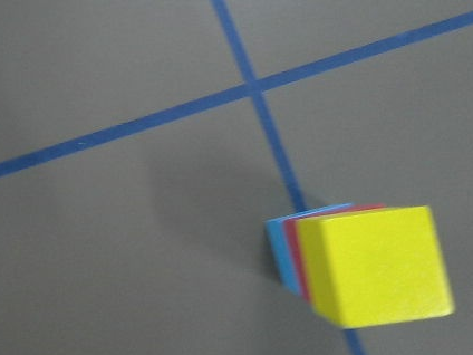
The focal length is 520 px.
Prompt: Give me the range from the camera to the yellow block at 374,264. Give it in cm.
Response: 24

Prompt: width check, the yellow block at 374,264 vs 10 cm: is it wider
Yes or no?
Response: no

